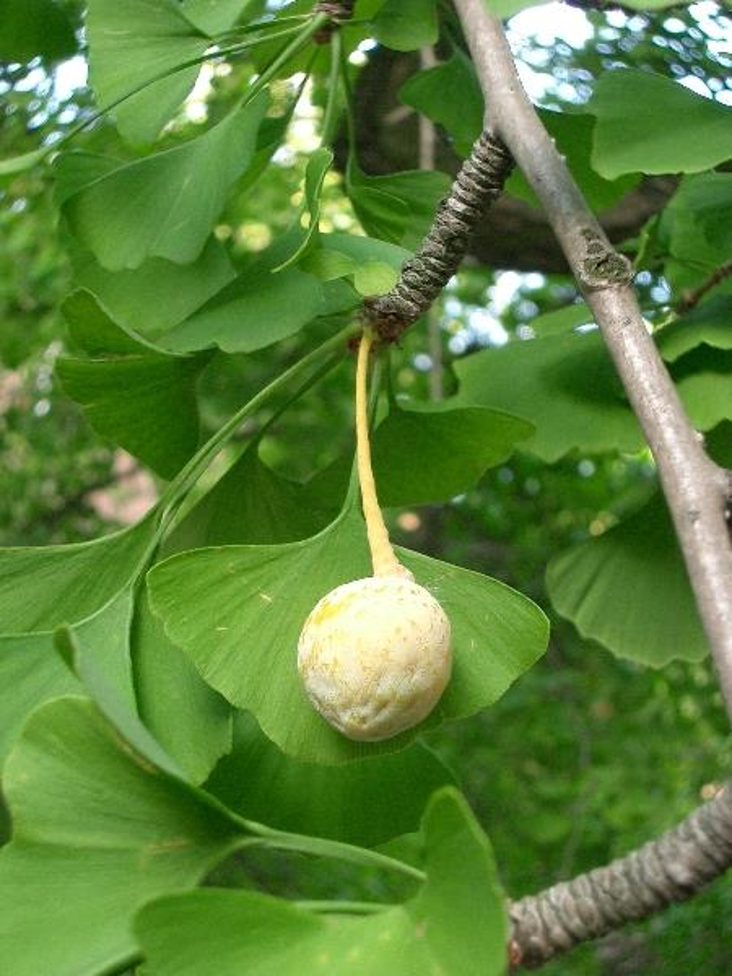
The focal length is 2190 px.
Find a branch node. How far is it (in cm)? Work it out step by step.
Pixel: (443, 241)
Endpoints: (381, 339), (503, 145)
Apparent size = √((503 − 381)² + (339 − 145)²) = 229 px
Real size ≈ 4.2 cm
Distance from the camera = focal length × real size ÷ apparent size = 2190 × 4.2 ÷ 229 = 40.2 cm
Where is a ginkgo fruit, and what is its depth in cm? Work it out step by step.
Pixel: (376, 628)
Endpoints: (366, 335), (376, 739)
Apparent size = √((376 − 366)² + (739 − 335)²) = 404 px
Real size ≈ 6.2 cm
Distance from the camera = focal length × real size ÷ apparent size = 2190 × 6.2 ÷ 404 = 33.6 cm
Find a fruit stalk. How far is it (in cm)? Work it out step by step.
Pixel: (366, 472)
Endpoints: (363, 332), (383, 573)
Apparent size = √((383 − 363)² + (573 − 332)²) = 242 px
Real size ≈ 4.0 cm
Distance from the camera = focal length × real size ÷ apparent size = 2190 × 4.0 ÷ 242 = 36.2 cm
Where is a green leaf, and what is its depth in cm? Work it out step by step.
Pixel: (278, 602)
Endpoints: (155, 612), (542, 648)
Apparent size = √((542 − 155)² + (648 − 612)²) = 389 px
Real size ≈ 6.5 cm
Distance from the camera = focal length × real size ÷ apparent size = 2190 × 6.5 ÷ 389 = 36.6 cm
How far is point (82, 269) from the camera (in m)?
0.464
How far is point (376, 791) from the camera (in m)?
0.392
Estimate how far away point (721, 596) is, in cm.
30.9
